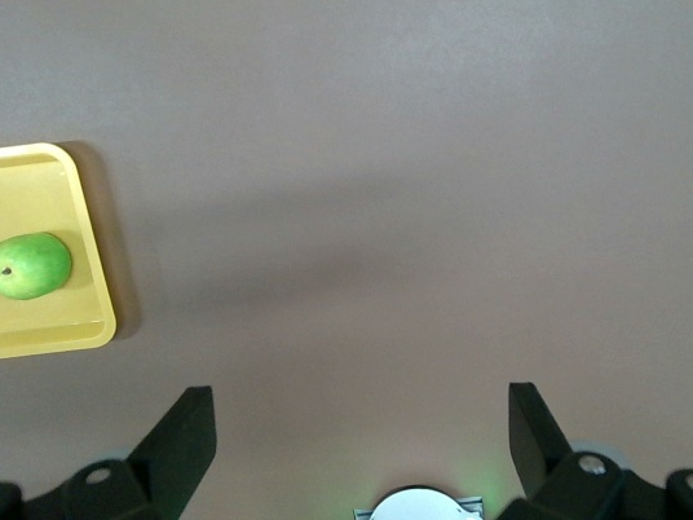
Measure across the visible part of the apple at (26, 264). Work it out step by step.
Real size ≈ 7.5 cm
Edge pixels: (20, 236), (35, 298)
Apparent size = √((35 - 20)² + (298 - 236)²) = 64 px
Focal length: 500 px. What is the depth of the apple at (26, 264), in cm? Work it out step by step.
Distance from the camera = focal length × real size / apparent size = 500 × 7.5 / 64 = 58.6 cm
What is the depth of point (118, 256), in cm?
64.1
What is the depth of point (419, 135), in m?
0.600
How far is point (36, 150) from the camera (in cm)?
58.2
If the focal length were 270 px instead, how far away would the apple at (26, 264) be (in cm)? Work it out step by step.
Distance from the camera = focal length × real size / apparent size = 270 × 7.5 / 64 = 31.6 cm
